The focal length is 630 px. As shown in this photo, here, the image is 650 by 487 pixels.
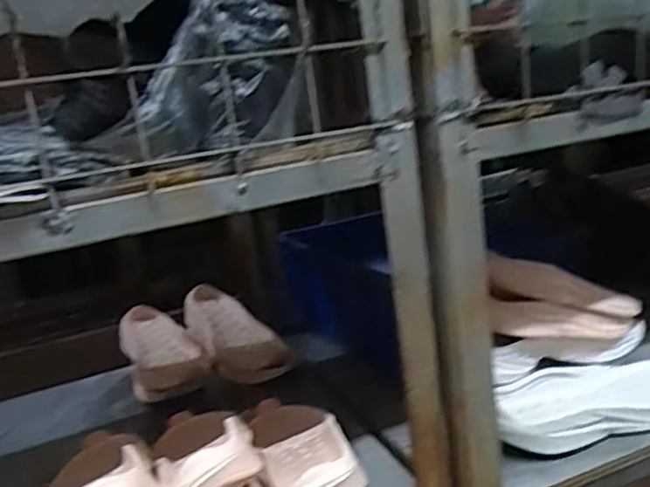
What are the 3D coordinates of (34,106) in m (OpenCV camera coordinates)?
(-0.222, -0.105, 0.482)

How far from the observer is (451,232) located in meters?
0.564

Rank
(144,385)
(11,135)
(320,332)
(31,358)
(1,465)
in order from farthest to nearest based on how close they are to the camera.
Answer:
1. (31,358)
2. (320,332)
3. (144,385)
4. (1,465)
5. (11,135)

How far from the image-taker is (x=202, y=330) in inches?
44.41

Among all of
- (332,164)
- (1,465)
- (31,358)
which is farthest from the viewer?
(31,358)

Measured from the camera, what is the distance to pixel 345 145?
20.40 inches

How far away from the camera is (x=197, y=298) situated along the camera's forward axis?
1.167m

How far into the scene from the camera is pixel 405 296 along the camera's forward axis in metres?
0.558

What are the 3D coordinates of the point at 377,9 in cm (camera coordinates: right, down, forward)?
(4.2, -18.8, 50.5)

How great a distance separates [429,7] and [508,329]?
16.52 inches

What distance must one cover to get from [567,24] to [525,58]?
0.175ft

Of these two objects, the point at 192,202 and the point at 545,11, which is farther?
the point at 545,11

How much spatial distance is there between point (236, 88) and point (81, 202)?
0.467 ft

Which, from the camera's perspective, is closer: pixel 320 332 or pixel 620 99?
pixel 620 99

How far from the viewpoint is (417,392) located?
0.586m

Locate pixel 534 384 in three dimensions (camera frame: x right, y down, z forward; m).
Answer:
(0.266, 0.179, 0.802)

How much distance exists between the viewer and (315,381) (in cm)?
102.9

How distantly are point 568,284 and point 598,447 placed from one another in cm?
20.9

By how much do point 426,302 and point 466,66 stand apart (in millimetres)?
210

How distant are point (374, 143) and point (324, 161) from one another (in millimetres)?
45

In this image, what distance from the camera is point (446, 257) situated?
570 mm

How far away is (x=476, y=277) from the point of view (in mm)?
595
